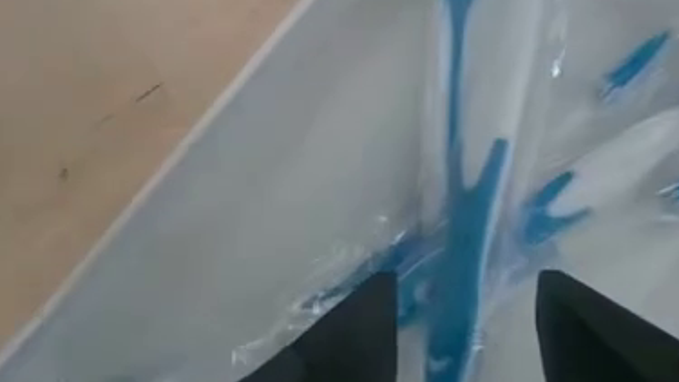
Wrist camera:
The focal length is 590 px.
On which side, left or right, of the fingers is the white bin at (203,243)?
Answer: left
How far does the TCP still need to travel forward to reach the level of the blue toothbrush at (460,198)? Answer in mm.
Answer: 41
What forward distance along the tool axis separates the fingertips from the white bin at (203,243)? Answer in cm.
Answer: 3.5
